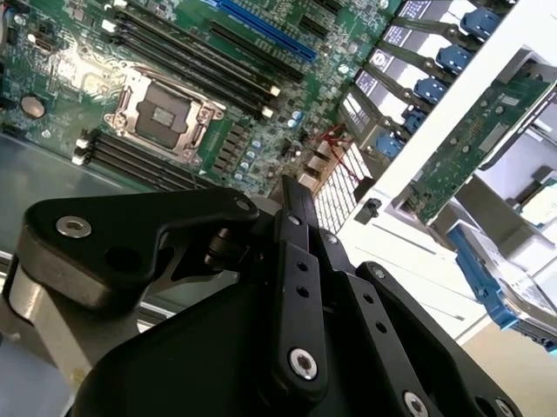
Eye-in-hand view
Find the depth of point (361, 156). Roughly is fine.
27 cm.
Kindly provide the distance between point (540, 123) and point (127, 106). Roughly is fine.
40 cm.
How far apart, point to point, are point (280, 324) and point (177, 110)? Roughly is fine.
30 cm.
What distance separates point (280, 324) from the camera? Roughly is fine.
7 cm.
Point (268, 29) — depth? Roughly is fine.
29 cm.
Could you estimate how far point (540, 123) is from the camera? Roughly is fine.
33 cm.
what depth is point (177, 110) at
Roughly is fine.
33 cm.
